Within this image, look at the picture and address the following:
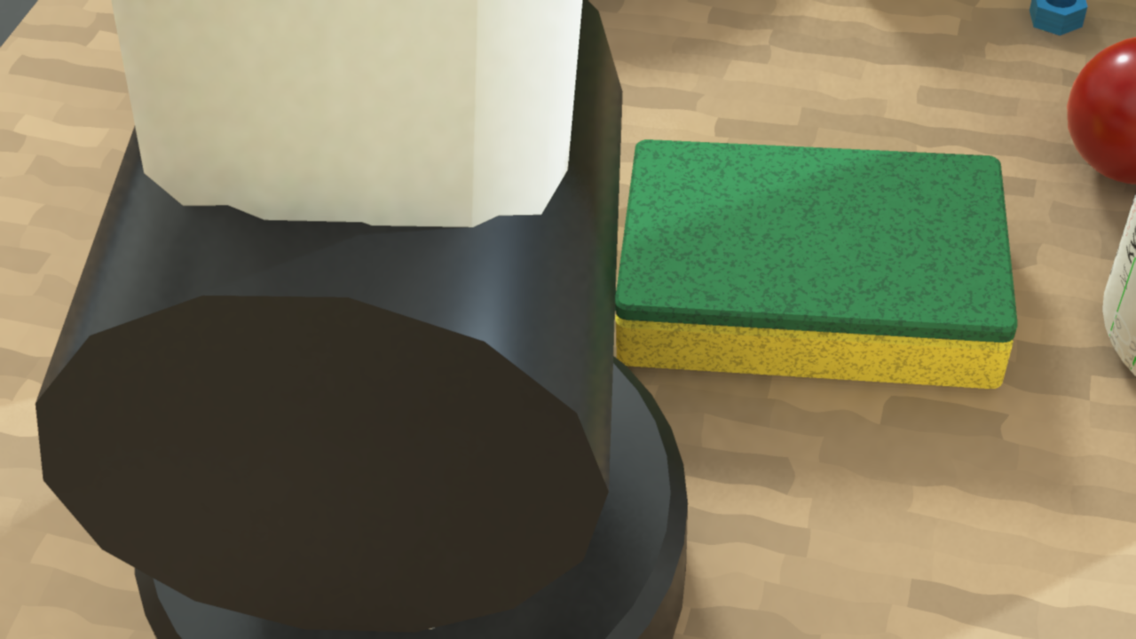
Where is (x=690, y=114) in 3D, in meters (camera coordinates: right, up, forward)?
(0.039, 0.065, 0.488)

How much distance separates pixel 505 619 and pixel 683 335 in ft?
0.351

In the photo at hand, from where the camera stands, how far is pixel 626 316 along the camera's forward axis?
401 millimetres

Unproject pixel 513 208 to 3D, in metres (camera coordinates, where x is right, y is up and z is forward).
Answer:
(-0.009, 0.018, 0.252)

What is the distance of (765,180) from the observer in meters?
0.429

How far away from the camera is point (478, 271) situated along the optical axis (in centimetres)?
24.0

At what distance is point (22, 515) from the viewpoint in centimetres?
39.3

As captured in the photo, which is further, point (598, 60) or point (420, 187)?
point (598, 60)

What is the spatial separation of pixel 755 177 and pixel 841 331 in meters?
0.058

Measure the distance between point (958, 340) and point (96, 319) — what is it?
9.25 inches

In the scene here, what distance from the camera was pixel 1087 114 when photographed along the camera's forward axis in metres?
0.439

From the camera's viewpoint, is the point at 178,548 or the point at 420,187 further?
the point at 178,548

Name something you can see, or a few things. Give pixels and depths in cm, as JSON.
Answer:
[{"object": "nut", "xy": [1058, 15], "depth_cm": 50.2}]

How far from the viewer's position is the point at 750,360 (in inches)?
16.08

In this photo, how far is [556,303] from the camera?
0.828 feet

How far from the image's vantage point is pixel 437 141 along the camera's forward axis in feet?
0.751

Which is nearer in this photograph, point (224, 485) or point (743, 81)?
point (224, 485)

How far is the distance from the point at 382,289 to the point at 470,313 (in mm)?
14
